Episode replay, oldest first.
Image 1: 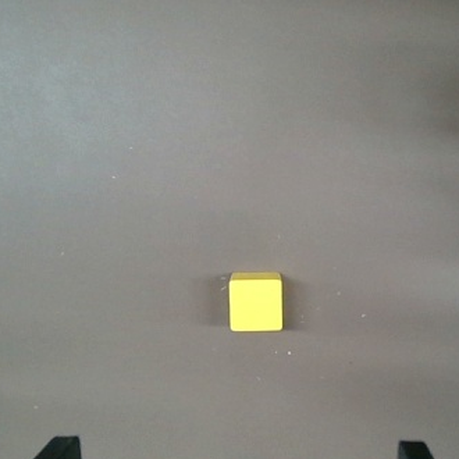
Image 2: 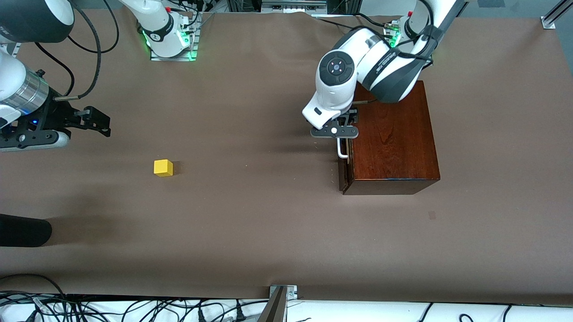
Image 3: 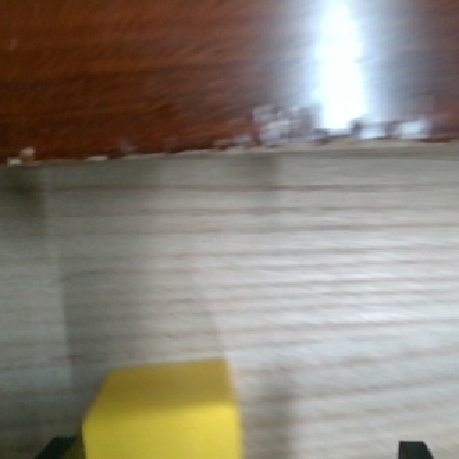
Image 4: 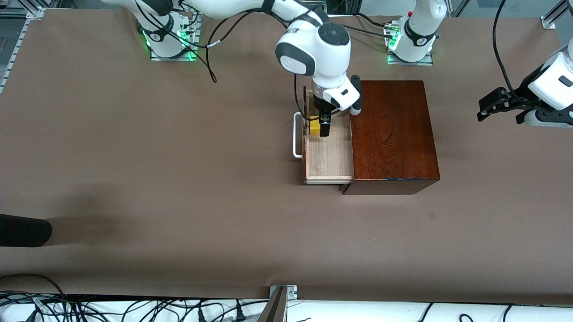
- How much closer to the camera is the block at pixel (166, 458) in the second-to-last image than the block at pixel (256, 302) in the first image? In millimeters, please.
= 348
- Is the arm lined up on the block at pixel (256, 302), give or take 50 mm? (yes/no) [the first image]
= yes
